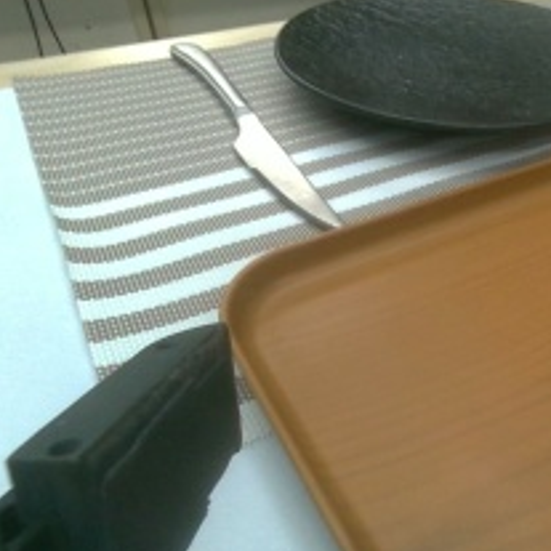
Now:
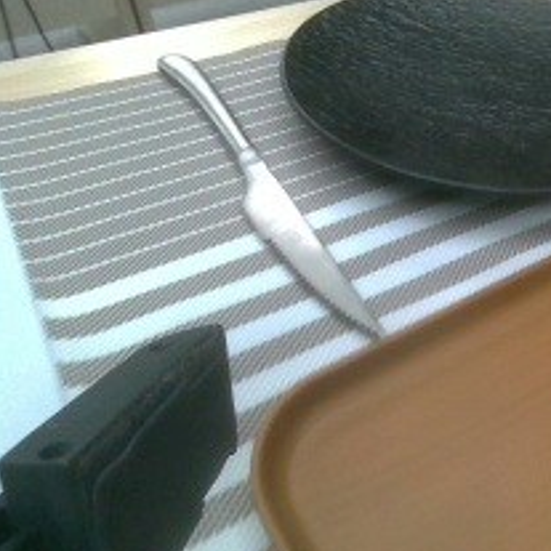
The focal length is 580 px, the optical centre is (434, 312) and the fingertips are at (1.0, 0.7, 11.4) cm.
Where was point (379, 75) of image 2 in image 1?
[363, 57]
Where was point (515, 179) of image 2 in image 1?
[474, 123]
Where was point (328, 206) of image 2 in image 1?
[311, 149]
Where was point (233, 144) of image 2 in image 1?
[231, 105]
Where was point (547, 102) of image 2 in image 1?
[511, 77]
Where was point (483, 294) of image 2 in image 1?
[432, 200]
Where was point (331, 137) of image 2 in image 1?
[313, 87]
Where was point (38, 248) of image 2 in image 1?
[56, 174]
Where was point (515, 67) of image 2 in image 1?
[485, 53]
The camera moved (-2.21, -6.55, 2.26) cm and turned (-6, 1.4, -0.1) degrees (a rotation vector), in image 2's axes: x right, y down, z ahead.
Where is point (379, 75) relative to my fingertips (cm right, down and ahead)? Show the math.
Match in image 1: (363, 57)
Lens distortion: small
Corrected for the turn = (363, 57) rotated by (6, -1.4, 0.1) degrees = (345, -20)
Disparity in y = -20 - 75 = -95 px
Pixels from centre = -20 - 312 = -332 px
Depth = (focal length * move down - pixels from centre * move ahead) / disparity = (580 * (-6.55) - (-332) * 2.26) / (-95) = (-3799 - (-750.32)) / (-95) = -3048.68 / (-95) = 32.1 cm
Right of the camera = (x - centre x) * depth / focal length = (379 - 434) * 32.1 / 580 = -3.0 cm
Down from the camera = (y - centre y) * depth / focal length = (75 - 312) * 32.1 / 580 = -13.1 cm
Offset = (right, down, depth) - fingertips = (-3.0, -13.1, 32.1) - (1.0, 0.7, 11.4) = (-4.0, -13.8, 20.7) cm
If I closed now, would that point be between the fingertips? no
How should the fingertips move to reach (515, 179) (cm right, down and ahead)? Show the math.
Match in image 1: (474, 123)
Lens distortion: small
Corrected for the turn = (474, 123) rotated by (6, -1.4, 0.1) degrees = (462, 54)
Disparity in y = 54 - 179 = -125 px
Pixels from centre = 54 - 312 = -258 px
Depth = (focal length * move down - pixels from centre * move ahead) / disparity = (580 * (-6.55) - (-258) * 2.26) / (-125) = (-3799 - (-583.08)) / (-125) = -3215.92 / (-125) = 25.7 cm
Right of the camera = (x - centre x) * depth / focal length = (515 - 434) * 25.7 / 580 = 3.6 cm
Down from the camera = (y - centre y) * depth / focal length = (179 - 312) * 25.7 / 580 = -5.9 cm
Offset = (right, down, depth) - fingertips = (3.6, -5.9, 25.7) - (1.0, 0.7, 11.4) = (2.6, -6.6, 14.3) cm
If I closed now, would that point be between the fingertips? no
